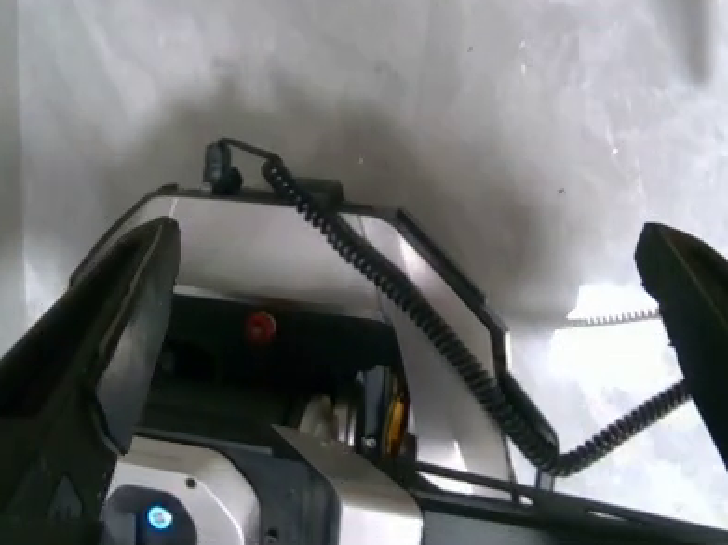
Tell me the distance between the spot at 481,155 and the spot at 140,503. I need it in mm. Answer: 516 mm.
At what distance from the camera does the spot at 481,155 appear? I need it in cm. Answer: 72.0 cm.
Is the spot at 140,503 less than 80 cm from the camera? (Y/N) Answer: Y.
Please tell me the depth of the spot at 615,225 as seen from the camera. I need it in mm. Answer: 723 mm.
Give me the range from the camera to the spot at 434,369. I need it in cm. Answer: 58.0 cm.
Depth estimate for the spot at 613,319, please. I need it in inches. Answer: 30.0 in.
